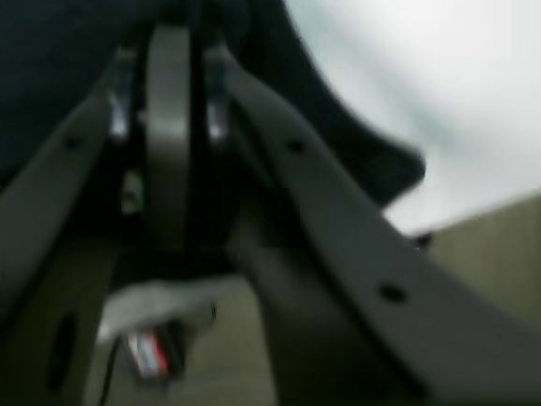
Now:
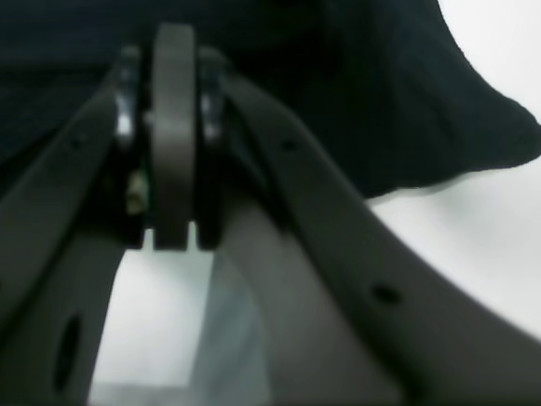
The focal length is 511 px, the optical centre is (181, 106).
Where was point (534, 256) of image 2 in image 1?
[342, 16]
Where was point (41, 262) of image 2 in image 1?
on the gripper
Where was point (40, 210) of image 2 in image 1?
on the gripper
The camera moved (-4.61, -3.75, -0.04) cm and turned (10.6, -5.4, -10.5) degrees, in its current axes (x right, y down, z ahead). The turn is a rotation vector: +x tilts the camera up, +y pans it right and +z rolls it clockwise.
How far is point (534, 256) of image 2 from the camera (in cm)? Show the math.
Match in image 1: (342, 16)
Lens distortion: small
Without the rotation = (342, 16) rotated by (-10.6, 5.4, 10.5) degrees = (400, 145)
Disparity in x = 400 - 534 = -134 px
Pixels from centre = 400 - 181 = 219 px
Depth = (focal length · move right - pixels from centre · move ahead) / disparity = (511 · (-4.61) - 219 · (-0.04)) / (-134) = (-2355.71 - (-8.76)) / (-134) = -2346.95 / (-134) = 17.5 cm
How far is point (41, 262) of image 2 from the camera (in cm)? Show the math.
Match in image 1: it moves with the camera, so can't triangulate
Depth by eye ≈ 6.2 cm
